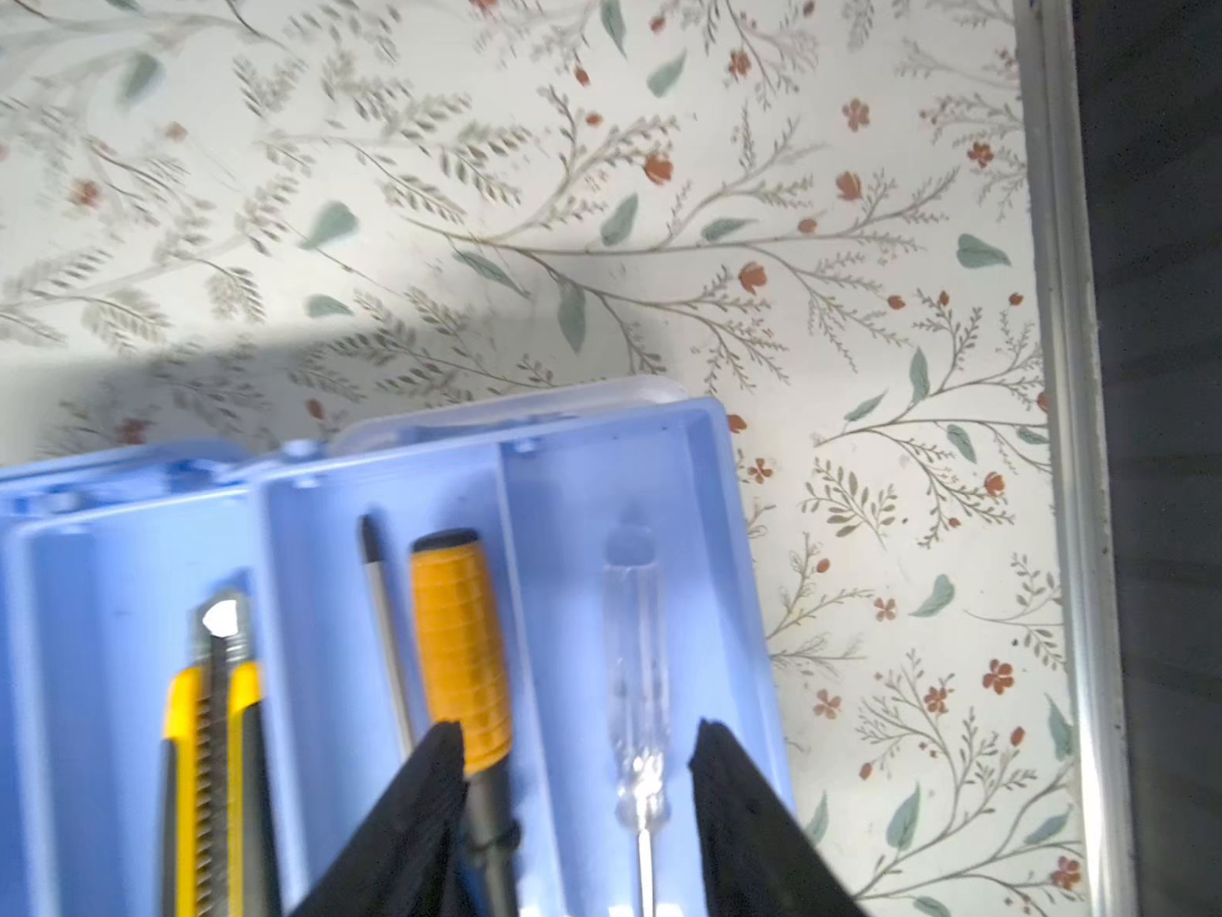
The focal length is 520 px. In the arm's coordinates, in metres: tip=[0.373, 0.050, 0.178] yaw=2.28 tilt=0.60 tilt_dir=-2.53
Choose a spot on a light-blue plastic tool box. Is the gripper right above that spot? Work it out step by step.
Light-blue plastic tool box: pixel (34, 575)
Spot straight below the gripper: (564, 667)
Error right in the image ≈ -0.159 m
Error up in the image ≈ 0.024 m
Image right, in the arm's axes = (cos(yaw), sin(yaw)) = (cos(2.28), sin(2.28)) = (-0.651, 0.759)
Image up, in the arm's axes = (-sin(yaw), cos(yaw)) = (-0.759, -0.651)
Move = error right × image right + error up × image up = -0.159 × (-0.651, 0.759) + 0.024 × (-0.759, -0.651) = (0.085, -0.136) m
New position = tip + move = (0.373, 0.050) + (0.085, -0.136) = (0.458, -0.086) m
Distance to move = √(0.085² + (-0.136)²) = 0.160 m
Lined up (within 0.02 m)? 0.160 ≥ 0.02, so no
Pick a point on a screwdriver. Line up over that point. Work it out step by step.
Screwdriver: pixel (460, 644)
Spot straight below the gripper: (564, 667)
Error right in the image ≈ -0.027 m
Error up in the image ≈ 0.010 m
Image right, in the arm's axes = (cos(yaw), sin(yaw)) = (cos(2.28), sin(2.28)) = (-0.651, 0.759)
Image up, in the arm's axes = (-sin(yaw), cos(yaw)) = (-0.759, -0.651)
Move = error right × image right + error up × image up = -0.027 × (-0.651, 0.759) + 0.010 × (-0.759, -0.651) = (0.010, -0.027) m
New position = tip + move = (0.373, 0.050) + (0.010, -0.027) = (0.383, 0.023) m
Distance to move = √(0.010² + (-0.027)²) = 0.029 m
Lined up before the move (within 0.02 m)? 0.029 ≥ 0.02, so no
